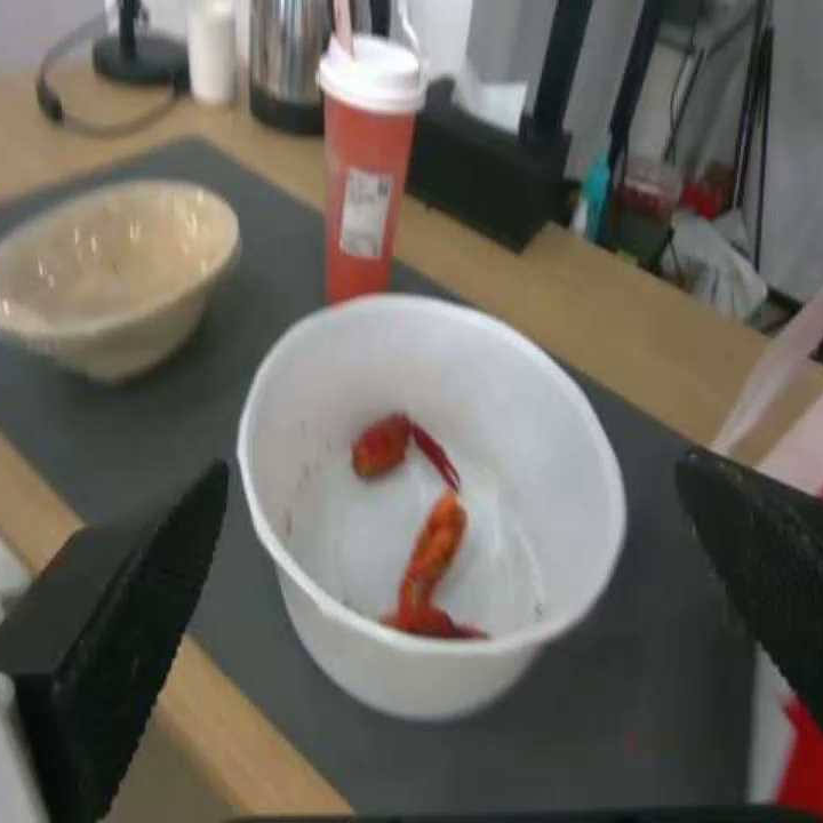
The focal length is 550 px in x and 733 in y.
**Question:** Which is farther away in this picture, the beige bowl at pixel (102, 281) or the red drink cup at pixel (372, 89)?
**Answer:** That would be the beige bowl.

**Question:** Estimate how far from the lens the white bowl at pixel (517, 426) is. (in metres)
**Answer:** 0.433 metres or so.

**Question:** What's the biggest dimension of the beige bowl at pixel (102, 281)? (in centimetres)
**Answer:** Around 20.7 centimetres long.

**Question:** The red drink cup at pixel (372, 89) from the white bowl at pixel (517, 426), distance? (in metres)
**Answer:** Straight line: 0.228 metres.

